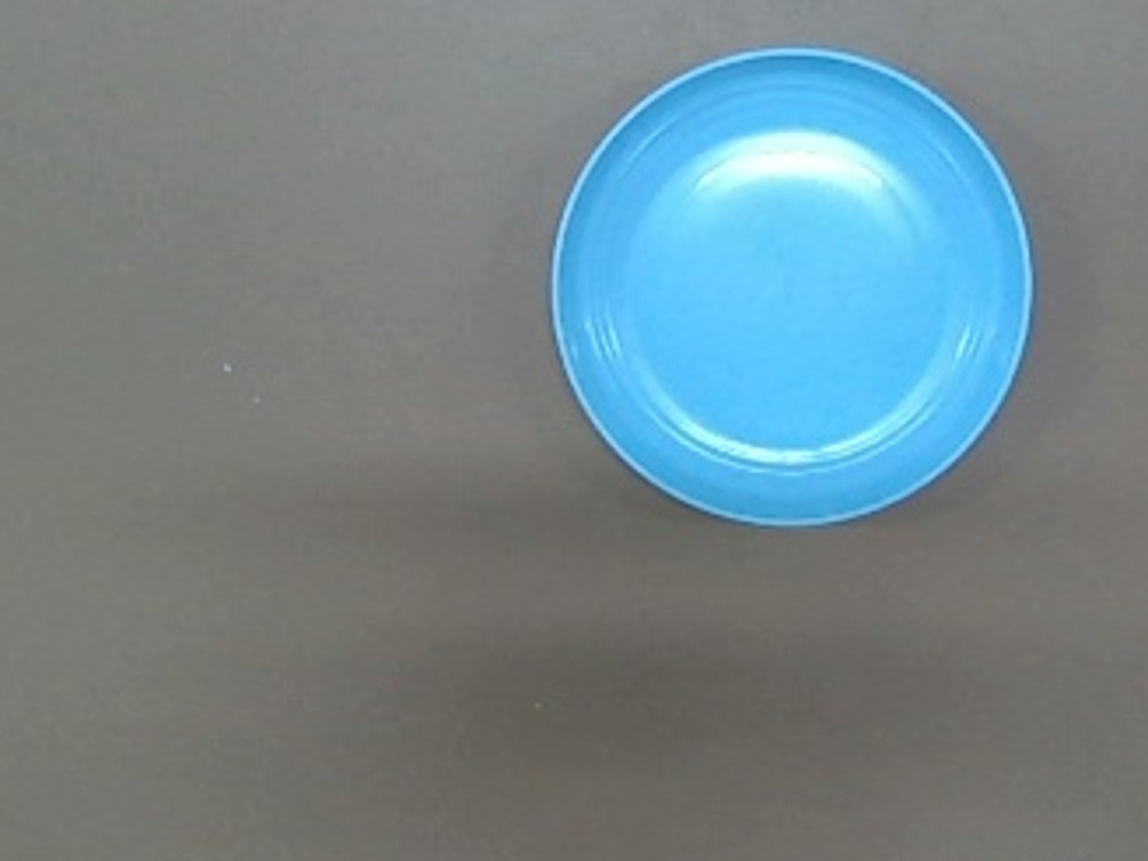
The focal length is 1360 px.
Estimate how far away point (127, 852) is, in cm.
62.2
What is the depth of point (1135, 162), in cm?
57.8
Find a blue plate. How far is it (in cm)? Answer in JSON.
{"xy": [792, 281], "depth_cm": 57.6}
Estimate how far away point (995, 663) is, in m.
0.611
